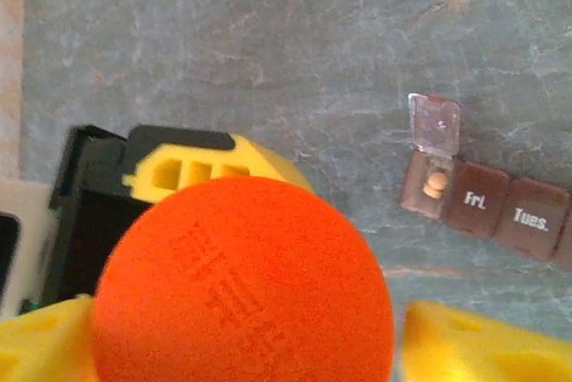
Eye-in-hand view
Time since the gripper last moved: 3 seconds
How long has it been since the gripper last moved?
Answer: 3 seconds
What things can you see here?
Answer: Round orange object, yellow gripper fingers, brown pill organizer, black and yellow item
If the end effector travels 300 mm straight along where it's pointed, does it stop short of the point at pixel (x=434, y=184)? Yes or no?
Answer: no
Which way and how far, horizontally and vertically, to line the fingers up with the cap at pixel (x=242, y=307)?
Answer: Translate 2 mm to the left and 16 mm up.
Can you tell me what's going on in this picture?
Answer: A round orange object sits between yellow gripper fingers above a grey marbled surface, with a brown pill organizer that has one compartment open off to the right.
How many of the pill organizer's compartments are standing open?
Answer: One
